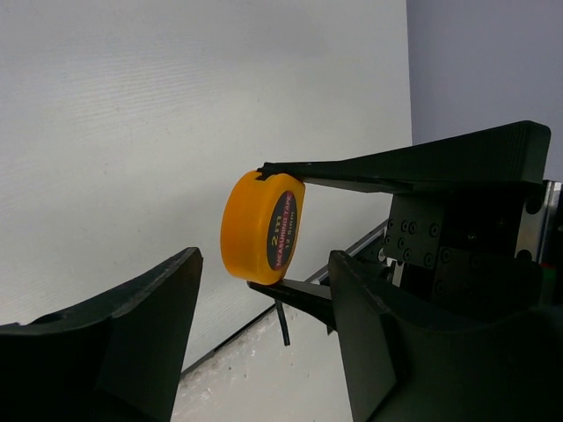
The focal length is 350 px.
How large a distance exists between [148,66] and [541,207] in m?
0.339

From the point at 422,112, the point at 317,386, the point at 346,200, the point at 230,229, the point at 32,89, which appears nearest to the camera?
the point at 230,229

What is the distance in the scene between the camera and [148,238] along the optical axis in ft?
1.199

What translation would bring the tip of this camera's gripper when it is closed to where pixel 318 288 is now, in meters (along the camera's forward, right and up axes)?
(0.032, 0.027, -0.021)

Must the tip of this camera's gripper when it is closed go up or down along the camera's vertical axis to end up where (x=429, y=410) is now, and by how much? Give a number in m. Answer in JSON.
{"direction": "down", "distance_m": 0.017}

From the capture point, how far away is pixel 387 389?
0.237 ft

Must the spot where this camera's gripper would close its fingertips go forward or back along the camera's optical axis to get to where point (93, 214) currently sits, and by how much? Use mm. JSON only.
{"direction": "forward", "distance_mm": 175}

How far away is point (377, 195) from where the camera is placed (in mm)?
662

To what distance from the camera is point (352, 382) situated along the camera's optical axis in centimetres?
10.7

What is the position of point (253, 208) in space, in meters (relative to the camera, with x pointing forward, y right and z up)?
(0.149, -0.010, 0.003)

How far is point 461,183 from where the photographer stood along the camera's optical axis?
13.4 centimetres

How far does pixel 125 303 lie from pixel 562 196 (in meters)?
0.148

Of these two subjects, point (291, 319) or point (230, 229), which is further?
point (291, 319)

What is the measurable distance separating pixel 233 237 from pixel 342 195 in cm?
45.5

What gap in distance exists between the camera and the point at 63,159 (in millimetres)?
300

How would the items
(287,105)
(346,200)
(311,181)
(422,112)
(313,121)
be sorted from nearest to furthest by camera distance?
(311,181) → (287,105) → (313,121) → (346,200) → (422,112)

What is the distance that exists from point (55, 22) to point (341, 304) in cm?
32.1

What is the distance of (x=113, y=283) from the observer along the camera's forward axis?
0.349m

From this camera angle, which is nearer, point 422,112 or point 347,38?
point 347,38

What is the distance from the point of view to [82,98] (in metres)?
0.301

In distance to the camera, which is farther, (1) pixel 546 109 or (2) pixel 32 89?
(1) pixel 546 109

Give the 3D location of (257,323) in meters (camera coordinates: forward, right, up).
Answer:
(0.502, -0.030, -0.156)

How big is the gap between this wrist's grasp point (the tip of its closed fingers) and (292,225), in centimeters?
3.2

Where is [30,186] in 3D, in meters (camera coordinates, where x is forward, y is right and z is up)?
(0.287, -0.209, 0.025)

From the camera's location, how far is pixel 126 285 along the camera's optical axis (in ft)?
0.329

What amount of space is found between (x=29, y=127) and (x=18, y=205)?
0.065m

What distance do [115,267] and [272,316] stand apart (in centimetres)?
25.4
